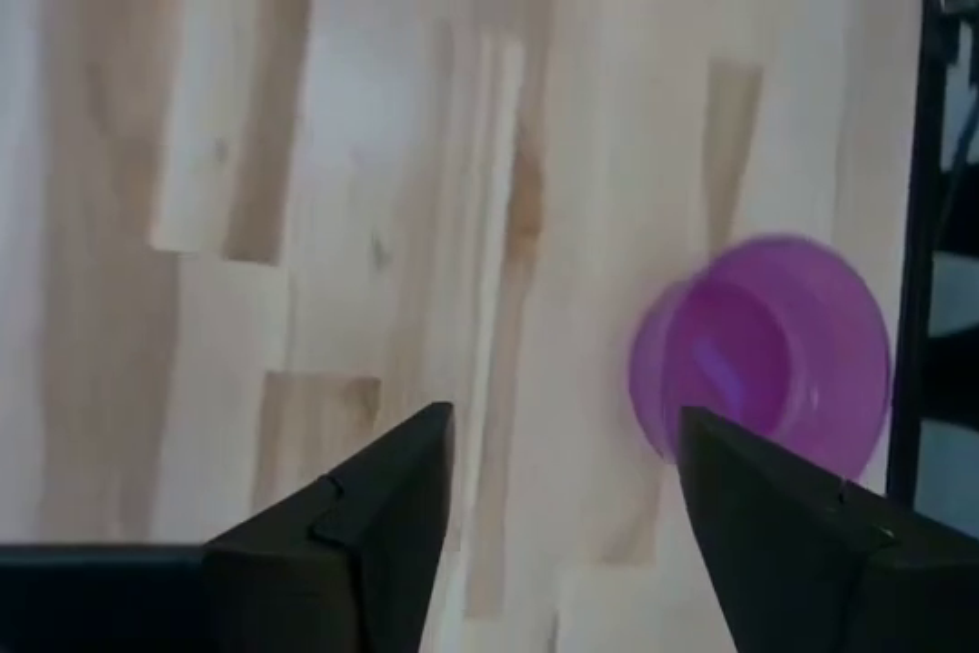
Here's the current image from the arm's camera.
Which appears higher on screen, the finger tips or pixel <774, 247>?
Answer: pixel <774, 247>
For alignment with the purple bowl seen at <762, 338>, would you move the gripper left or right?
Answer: right
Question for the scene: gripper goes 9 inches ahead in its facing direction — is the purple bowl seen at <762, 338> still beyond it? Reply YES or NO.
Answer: NO
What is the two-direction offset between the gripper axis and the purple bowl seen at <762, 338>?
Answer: 4.3 inches right, 1.8 inches down
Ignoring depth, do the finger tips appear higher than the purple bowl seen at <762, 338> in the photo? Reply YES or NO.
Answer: NO
